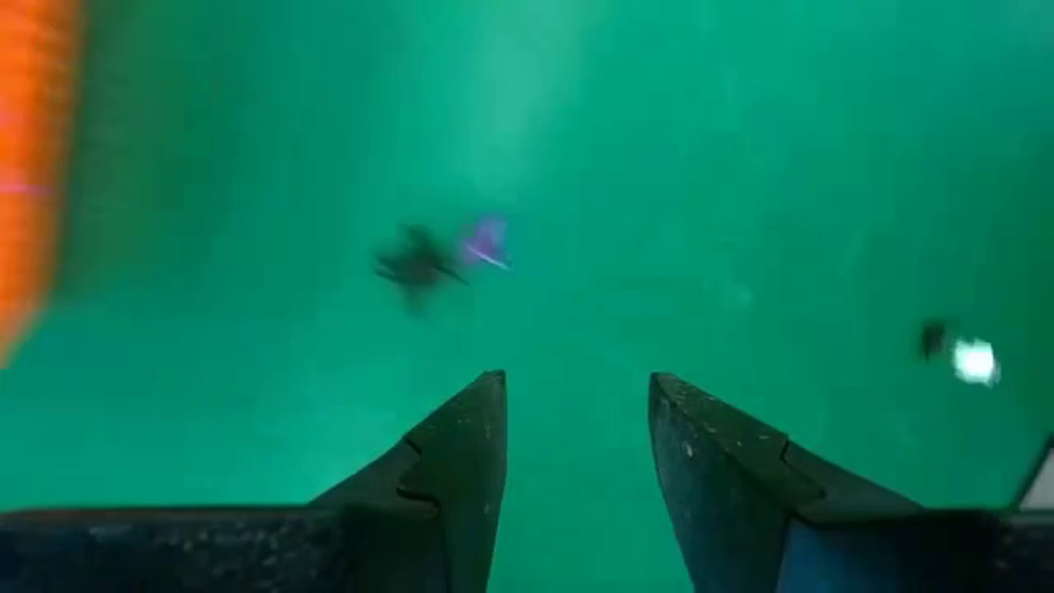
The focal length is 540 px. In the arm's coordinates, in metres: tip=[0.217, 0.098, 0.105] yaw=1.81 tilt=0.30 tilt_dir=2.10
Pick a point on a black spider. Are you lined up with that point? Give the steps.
Black spider: pixel (414, 262)
Where the gripper would land: (479, 279)
Error right in the image ≈ -0.025 m
Error up in the image ≈ 0.009 m
Image right, in the arm's axes = (cos(yaw), sin(yaw)) = (cos(1.81), sin(1.81)) = (-0.237, 0.972)
Image up, in the arm's axes = (-sin(yaw), cos(yaw)) = (-0.972, -0.237)
Move = error right · image right + error up · image up = -0.025 · (-0.237, 0.972) + 0.009 · (-0.972, -0.237) = (-0.003, -0.026) m
Goal = tip + move = (0.217, 0.098) + (-0.003, -0.026) = (0.214, 0.072) m
Length of the move = √((-0.003)² + (-0.026)²) = 0.026 m
Lined up (within 0.02 m)? 0.026 ≥ 0.02, so no
